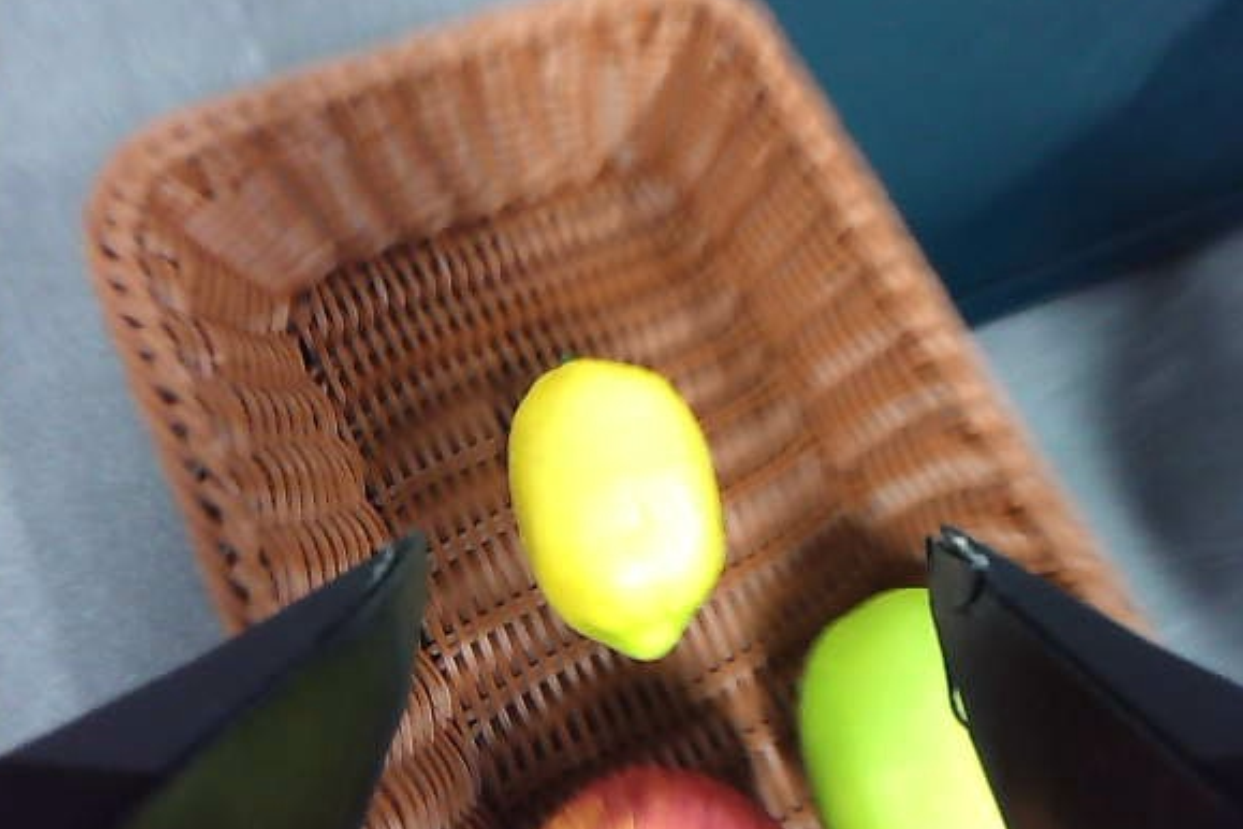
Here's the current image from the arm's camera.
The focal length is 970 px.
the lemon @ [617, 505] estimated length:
8.0 cm
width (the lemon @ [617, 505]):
5.2 cm
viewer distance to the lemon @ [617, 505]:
23.9 cm
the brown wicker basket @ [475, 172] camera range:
30.8 cm
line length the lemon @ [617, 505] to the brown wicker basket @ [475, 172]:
12.8 cm
